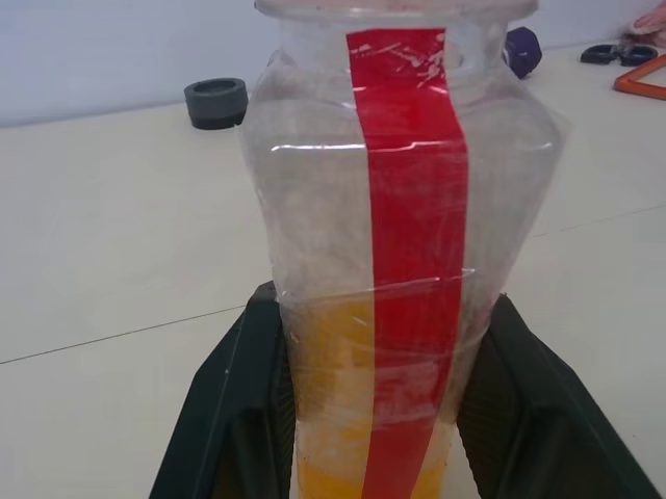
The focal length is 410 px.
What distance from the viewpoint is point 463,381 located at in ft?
0.223

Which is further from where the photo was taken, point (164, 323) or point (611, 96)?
point (611, 96)

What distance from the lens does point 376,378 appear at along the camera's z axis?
6.4cm

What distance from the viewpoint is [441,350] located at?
0.208ft

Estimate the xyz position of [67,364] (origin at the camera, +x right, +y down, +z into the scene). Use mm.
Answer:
(-122, 51, 186)

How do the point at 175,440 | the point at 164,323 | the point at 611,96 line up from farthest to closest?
the point at 611,96, the point at 164,323, the point at 175,440

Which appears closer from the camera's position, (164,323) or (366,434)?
(366,434)

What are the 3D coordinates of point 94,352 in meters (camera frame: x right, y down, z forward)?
(-0.112, 0.047, 0.191)

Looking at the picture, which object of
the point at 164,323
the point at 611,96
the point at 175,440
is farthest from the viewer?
the point at 611,96

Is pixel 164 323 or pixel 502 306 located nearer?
pixel 502 306

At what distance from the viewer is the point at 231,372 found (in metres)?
0.062

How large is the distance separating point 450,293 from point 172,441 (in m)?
0.046

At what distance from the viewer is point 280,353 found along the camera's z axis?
6.5 cm

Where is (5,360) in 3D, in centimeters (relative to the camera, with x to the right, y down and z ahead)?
(-15.3, 5.0, 19.0)

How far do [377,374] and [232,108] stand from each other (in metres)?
0.390

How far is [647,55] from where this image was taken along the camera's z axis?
50.1cm

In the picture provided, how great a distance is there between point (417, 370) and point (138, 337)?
0.565 feet

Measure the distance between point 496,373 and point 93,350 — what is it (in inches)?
7.53

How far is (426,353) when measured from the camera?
0.063 m

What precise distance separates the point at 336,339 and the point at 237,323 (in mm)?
18

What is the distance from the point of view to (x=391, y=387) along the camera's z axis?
6.5cm

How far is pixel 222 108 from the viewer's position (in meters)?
0.398
